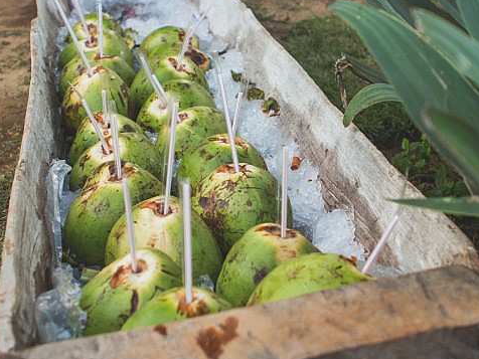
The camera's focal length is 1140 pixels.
the plastic straw seen at 187,241 distance from the green coconut seen at 307,278 (feet) = 0.5
